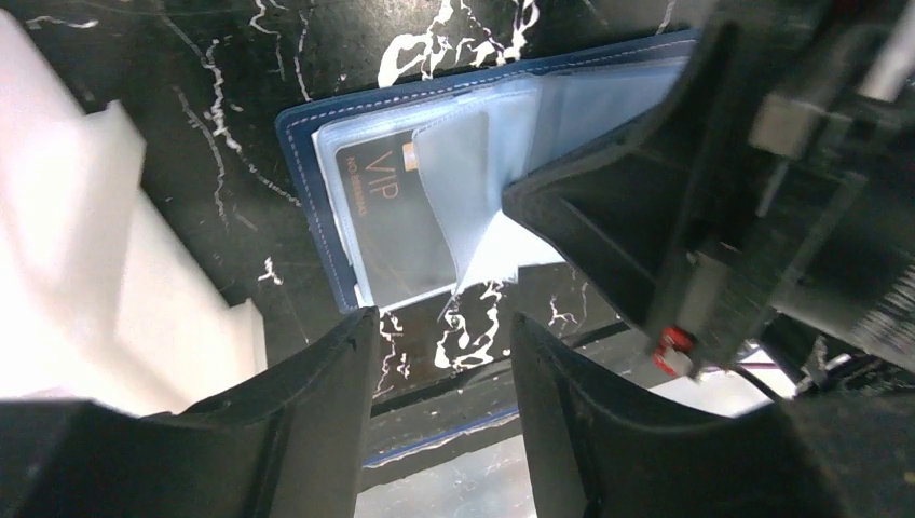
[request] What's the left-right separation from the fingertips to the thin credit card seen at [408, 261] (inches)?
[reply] left by 0.6 inches
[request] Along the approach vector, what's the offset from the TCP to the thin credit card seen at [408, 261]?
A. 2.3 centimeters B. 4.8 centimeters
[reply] B.
